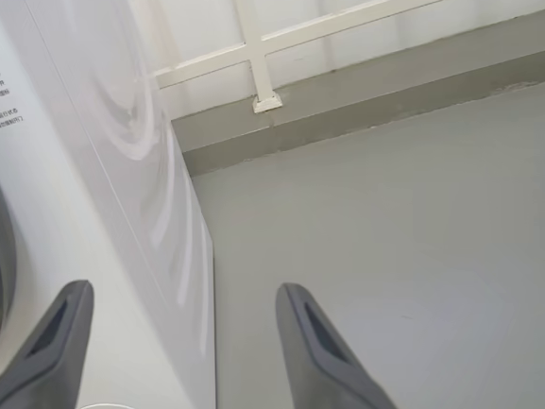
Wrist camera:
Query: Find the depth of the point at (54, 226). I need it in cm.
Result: 33.6 centimeters
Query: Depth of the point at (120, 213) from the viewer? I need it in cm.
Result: 38.4 centimeters
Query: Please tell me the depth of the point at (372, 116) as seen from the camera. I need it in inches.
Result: 40.9 inches
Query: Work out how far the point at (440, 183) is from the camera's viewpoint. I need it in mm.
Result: 850 millimeters
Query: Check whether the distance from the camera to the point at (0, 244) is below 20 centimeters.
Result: no
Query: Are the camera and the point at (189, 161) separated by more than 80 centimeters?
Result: yes
